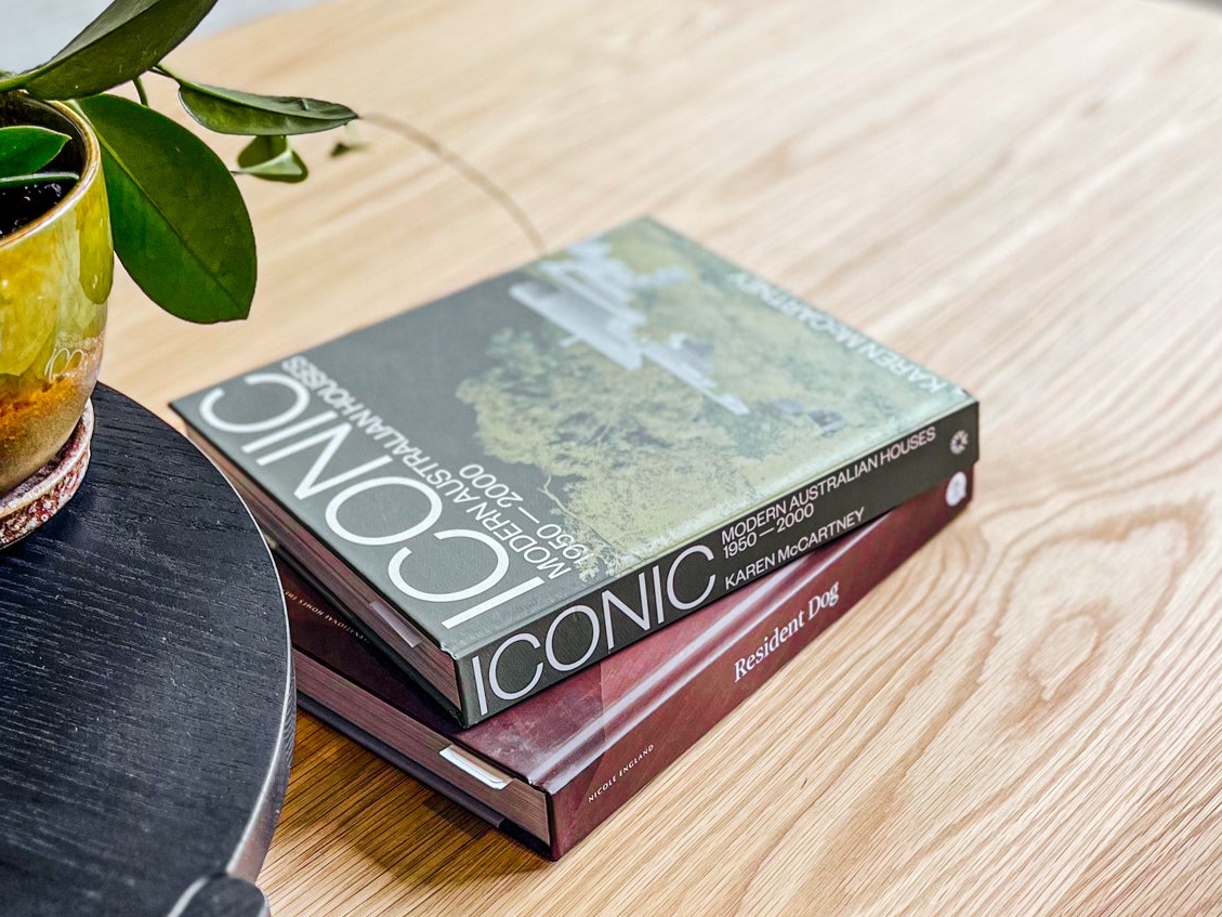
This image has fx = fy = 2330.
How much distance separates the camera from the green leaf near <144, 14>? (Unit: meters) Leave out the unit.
0.763
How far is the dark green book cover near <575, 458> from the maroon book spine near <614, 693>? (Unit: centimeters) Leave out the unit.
10.9
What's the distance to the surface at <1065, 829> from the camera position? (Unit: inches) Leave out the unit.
34.0
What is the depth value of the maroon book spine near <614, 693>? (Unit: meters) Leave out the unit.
0.866
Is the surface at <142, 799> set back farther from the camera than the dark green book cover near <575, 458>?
No.
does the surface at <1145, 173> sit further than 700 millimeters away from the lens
Yes.
